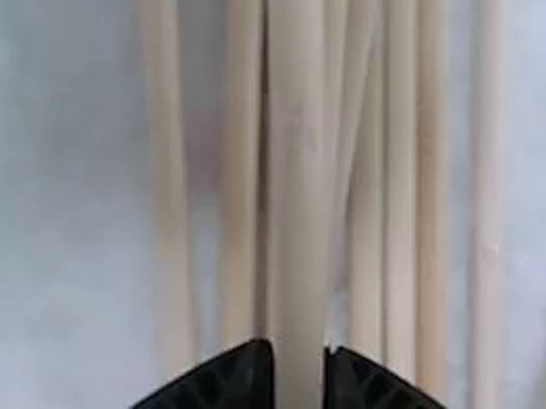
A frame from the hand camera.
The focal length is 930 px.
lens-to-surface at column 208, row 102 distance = 17.2 cm.
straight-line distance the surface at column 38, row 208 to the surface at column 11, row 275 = 1.3 cm.
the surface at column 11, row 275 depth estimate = 16.8 cm.
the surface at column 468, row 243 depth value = 18.3 cm.
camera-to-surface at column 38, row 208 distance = 16.8 cm.
